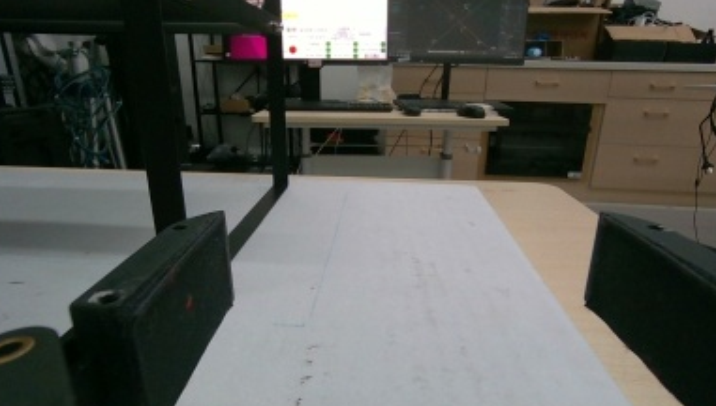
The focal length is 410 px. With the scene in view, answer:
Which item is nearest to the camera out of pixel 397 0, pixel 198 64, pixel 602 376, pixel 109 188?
pixel 602 376

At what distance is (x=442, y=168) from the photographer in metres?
1.632

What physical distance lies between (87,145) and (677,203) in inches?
125.24

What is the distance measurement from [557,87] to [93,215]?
8.018ft

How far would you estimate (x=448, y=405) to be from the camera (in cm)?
14.1

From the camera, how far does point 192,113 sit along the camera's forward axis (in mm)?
2951

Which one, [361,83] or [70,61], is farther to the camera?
[70,61]

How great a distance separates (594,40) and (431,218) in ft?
8.915

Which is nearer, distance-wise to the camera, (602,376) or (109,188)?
(602,376)

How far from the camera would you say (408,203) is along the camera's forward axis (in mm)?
350

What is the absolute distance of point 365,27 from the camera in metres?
1.453

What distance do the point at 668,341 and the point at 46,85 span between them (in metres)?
2.871

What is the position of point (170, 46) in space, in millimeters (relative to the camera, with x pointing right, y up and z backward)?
(-1042, 873, -2295)

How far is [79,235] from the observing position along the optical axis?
0.281 metres

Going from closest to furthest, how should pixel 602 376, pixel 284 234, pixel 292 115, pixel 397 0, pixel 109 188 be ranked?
pixel 602 376
pixel 284 234
pixel 109 188
pixel 292 115
pixel 397 0

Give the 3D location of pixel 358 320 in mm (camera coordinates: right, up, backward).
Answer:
(0, -54, -188)

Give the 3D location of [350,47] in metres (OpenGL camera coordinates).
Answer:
(-0.026, 0.560, -1.477)

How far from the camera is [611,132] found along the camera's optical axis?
223.6 centimetres

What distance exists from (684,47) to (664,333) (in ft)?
8.987

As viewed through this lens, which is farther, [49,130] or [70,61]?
[70,61]

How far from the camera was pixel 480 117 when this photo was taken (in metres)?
1.251

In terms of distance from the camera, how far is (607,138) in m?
2.247

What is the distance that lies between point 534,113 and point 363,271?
2.460m
